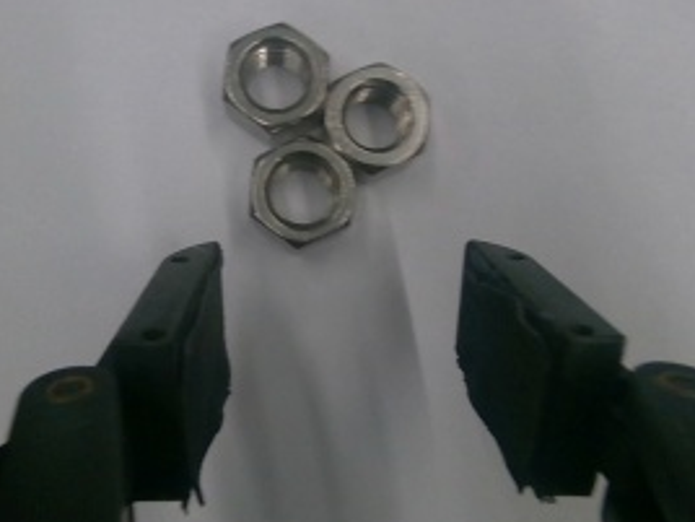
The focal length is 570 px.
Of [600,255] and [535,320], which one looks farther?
[600,255]

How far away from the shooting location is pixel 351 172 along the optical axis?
0.394 feet

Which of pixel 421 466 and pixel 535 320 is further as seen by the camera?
pixel 421 466

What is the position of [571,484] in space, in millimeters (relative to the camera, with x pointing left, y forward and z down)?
(-28, 74, 28)

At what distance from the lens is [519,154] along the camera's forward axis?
0.130m

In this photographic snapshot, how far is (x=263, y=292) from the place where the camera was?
0.401ft

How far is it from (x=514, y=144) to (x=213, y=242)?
0.070 meters

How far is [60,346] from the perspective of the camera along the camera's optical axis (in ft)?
0.383

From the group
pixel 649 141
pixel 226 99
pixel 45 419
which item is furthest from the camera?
pixel 649 141

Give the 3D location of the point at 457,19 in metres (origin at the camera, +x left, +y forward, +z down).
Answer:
(-0.025, 0.129, -0.055)

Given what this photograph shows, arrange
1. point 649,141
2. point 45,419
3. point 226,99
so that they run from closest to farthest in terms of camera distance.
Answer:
point 45,419 → point 226,99 → point 649,141

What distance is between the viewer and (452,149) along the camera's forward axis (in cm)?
12.8

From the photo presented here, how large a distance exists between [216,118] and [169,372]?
0.071 m

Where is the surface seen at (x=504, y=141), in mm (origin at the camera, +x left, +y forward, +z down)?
(-35, 130, -27)

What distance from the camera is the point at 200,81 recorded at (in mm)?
121

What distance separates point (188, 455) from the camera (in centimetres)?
6.8

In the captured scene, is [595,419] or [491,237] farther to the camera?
[491,237]

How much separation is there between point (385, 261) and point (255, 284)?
0.029 m

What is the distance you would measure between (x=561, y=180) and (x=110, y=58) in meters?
0.104

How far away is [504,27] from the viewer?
0.130 m

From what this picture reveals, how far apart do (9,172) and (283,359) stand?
2.85 inches

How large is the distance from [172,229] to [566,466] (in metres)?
0.087

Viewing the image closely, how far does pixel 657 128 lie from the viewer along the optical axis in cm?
13.4
